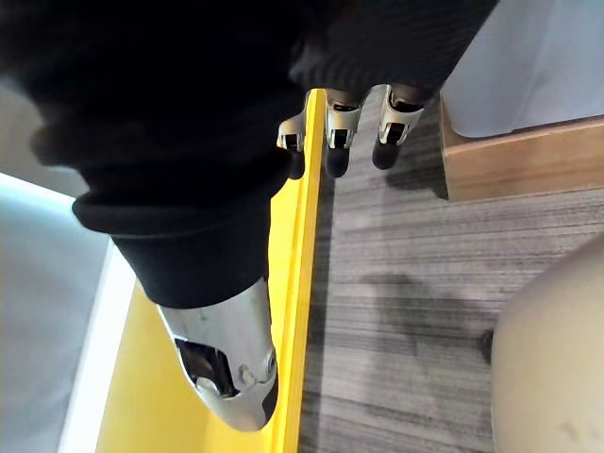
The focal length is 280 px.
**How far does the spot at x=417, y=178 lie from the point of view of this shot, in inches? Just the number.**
25

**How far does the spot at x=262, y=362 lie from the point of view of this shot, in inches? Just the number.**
3

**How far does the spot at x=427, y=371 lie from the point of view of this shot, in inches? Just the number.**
20

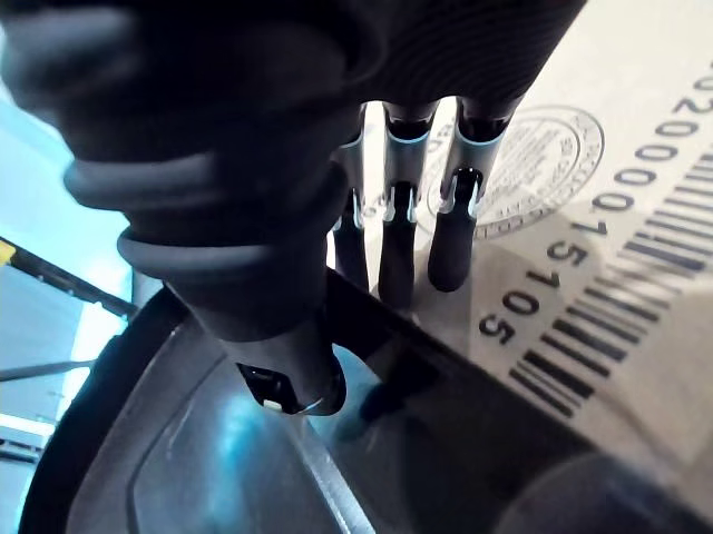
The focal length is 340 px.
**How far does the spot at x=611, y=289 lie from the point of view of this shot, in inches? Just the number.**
3

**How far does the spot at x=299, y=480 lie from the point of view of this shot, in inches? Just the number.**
4

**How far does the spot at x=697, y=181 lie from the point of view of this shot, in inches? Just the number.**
3

